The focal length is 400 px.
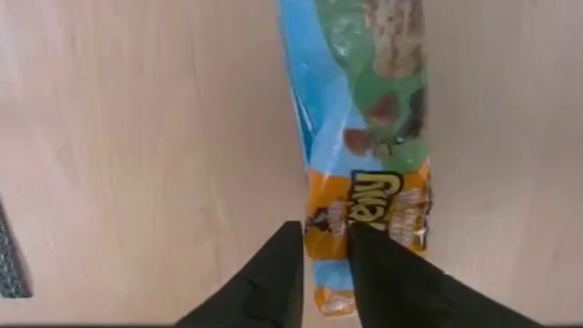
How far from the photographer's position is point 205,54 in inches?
4.38

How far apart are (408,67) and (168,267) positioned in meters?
0.10

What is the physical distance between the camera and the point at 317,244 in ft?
0.33

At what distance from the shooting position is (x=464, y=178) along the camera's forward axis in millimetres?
112

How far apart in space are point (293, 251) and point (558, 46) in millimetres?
79

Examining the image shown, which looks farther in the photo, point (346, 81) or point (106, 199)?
point (106, 199)

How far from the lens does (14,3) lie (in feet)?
0.38

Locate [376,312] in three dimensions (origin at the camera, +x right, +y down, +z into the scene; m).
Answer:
(0.017, 0.031, 0.082)

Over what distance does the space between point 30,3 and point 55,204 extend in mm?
67

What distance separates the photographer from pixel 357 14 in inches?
3.46

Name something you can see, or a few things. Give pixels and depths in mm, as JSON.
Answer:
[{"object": "Granola Bars", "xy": [364, 104], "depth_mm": 92}]

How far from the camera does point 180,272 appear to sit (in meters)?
0.14

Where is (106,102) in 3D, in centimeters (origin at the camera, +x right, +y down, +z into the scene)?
(-5.7, -1.9, 12.2)

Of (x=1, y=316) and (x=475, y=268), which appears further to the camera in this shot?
(x=1, y=316)

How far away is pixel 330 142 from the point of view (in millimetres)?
95

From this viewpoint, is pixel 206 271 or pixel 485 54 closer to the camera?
pixel 485 54

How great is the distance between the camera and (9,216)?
146 millimetres

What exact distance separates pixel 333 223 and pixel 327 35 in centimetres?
4.4
